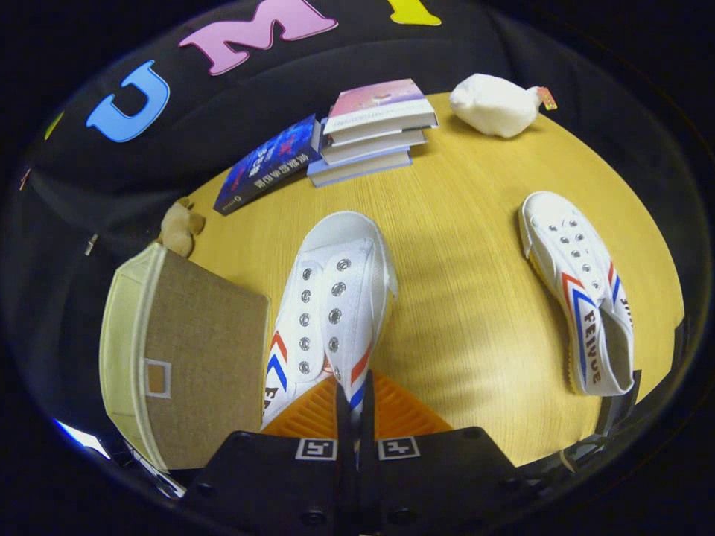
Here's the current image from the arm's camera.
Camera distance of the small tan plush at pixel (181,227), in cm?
Approximately 45.5cm.
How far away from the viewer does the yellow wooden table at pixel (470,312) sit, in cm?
I'd say 20.9cm.
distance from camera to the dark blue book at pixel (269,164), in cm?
Estimated at 37.2cm.
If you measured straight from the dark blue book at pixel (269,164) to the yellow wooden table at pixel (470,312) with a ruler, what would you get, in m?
~0.400m
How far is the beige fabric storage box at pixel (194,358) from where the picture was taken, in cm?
17.5cm or so.
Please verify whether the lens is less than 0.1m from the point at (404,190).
No
